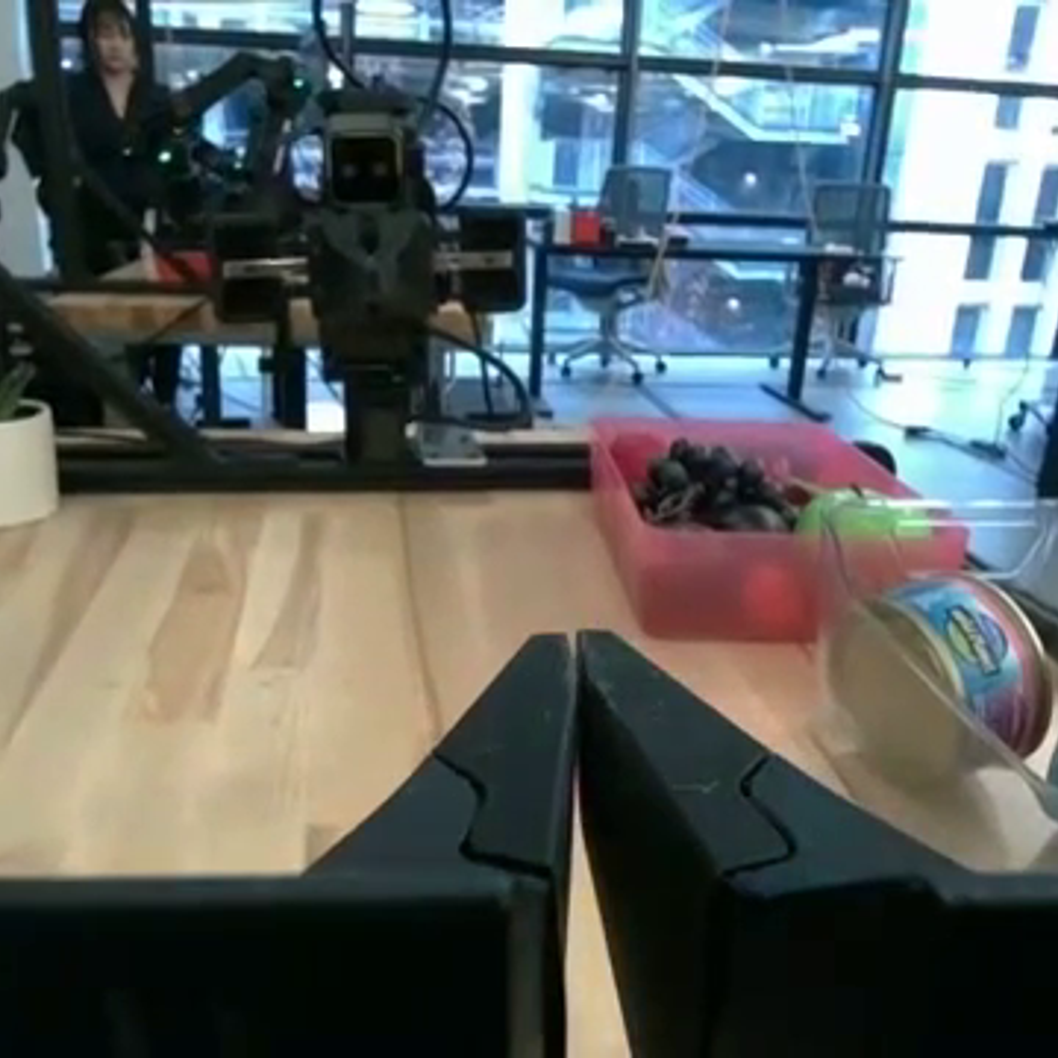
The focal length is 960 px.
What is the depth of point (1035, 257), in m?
4.736
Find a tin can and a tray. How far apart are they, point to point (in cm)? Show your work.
Tin can: at (933, 650), depth ≈ 38.6 cm
Tray: at (997, 794), depth ≈ 41.1 cm
Difference in the image plane ≈ 7.7 cm
Depth difference = 41.1 − 38.6 = 2.5 cm
Distance = √(difference in the image plane² + depth difference²) = √(7.7² + 2.5²) = 8.1 cm
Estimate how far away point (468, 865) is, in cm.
5.9
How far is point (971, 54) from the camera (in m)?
4.471
